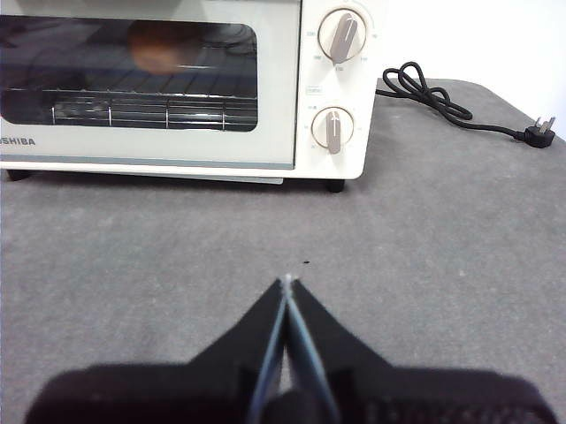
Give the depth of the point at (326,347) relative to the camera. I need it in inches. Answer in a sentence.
Looking through the camera, the point at (326,347) is about 3.4 in away.
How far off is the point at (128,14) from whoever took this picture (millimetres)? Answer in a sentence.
From where the picture was taken, the point at (128,14) is about 301 mm away.
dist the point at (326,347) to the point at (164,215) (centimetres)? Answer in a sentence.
A string stretched from the point at (326,347) to the point at (164,215) would measure 30.4 cm.
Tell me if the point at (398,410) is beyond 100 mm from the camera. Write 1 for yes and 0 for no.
0
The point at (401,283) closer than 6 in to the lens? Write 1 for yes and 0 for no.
0
